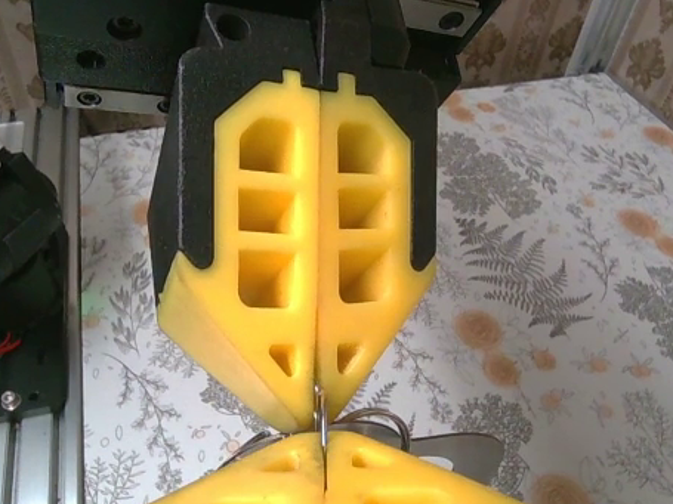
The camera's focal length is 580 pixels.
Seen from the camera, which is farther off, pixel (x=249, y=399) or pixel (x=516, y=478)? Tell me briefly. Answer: Pixel (x=516, y=478) is further away.
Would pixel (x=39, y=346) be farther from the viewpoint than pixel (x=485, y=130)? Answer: No
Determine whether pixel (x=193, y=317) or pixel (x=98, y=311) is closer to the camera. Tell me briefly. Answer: Pixel (x=193, y=317) is in front.
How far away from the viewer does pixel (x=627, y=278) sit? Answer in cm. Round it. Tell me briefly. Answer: Estimated at 55 centimetres.
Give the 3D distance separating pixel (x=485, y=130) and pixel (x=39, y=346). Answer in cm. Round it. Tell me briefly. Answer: About 53 centimetres, straight-line.
